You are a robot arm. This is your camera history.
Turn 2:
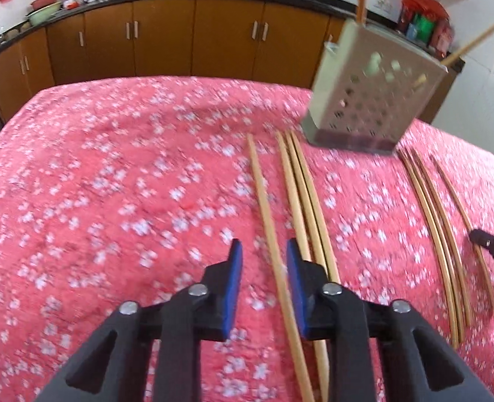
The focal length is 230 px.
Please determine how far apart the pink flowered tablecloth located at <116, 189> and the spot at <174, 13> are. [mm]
Estimated: 1315 millimeters.
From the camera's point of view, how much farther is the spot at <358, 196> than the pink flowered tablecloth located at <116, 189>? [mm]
29 millimeters.
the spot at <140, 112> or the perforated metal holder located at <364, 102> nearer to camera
Pretty sure it's the perforated metal holder located at <364, 102>.
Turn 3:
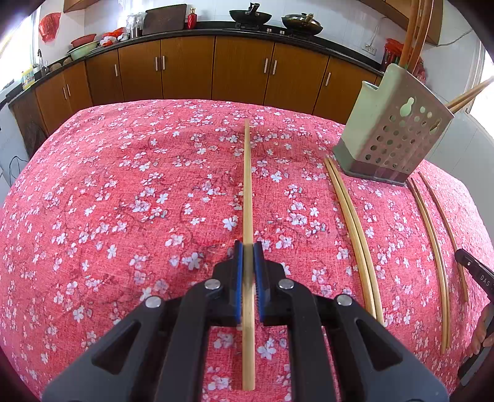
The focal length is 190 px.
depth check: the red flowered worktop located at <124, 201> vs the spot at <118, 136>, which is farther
I think the spot at <118, 136>.
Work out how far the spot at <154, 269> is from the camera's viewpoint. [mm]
The camera is 111 millimeters from the spot at <154, 269>.
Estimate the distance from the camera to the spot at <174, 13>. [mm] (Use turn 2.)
It's 933 millimeters away.
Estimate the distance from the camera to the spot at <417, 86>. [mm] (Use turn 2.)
Maybe 175 millimeters.
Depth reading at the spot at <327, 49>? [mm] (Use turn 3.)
Its depth is about 870 millimeters.
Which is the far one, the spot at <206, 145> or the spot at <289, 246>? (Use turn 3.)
I'd go with the spot at <206, 145>.
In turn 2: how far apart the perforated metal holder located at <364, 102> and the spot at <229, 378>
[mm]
Close to 261 millimeters.
